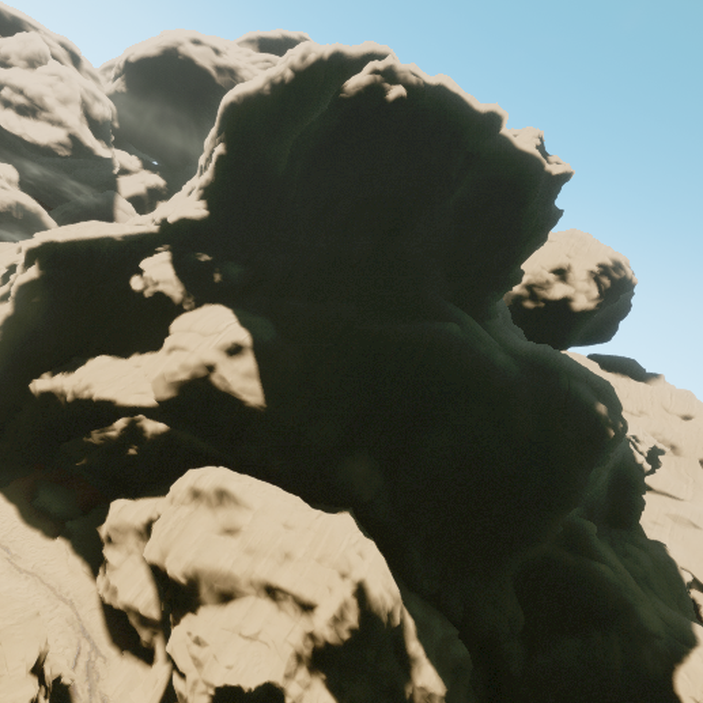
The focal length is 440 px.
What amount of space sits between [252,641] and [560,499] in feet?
79.5

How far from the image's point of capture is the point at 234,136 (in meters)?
36.9

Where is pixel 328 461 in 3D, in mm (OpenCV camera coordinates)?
(-1888, 8569, 34027)

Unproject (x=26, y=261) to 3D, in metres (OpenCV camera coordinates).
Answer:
(-28.50, -7.90, 36.24)

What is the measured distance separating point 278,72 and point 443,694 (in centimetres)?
4587

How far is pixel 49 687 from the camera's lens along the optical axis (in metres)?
16.4

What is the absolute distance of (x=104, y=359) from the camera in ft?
103

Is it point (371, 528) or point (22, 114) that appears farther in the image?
point (22, 114)

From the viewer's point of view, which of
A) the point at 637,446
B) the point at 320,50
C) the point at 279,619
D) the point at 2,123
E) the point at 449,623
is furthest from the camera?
the point at 2,123

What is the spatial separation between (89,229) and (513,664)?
1864 inches

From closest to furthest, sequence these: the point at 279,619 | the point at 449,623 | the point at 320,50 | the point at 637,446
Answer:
the point at 279,619 < the point at 449,623 < the point at 320,50 < the point at 637,446

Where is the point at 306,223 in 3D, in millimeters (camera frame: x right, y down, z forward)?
(-4295, -12032, 40511)

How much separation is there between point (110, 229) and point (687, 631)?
55904 mm

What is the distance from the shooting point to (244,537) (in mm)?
22990

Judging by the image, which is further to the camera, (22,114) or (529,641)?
(22,114)

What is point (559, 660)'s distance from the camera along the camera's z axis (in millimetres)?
33316

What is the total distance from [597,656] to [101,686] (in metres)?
33.1

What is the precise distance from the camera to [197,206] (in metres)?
37.7

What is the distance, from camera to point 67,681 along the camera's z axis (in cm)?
1878

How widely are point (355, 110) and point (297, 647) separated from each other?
117ft

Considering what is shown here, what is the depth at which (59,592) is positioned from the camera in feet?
83.9

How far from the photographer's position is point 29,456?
32860 millimetres

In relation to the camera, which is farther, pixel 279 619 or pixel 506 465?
pixel 506 465
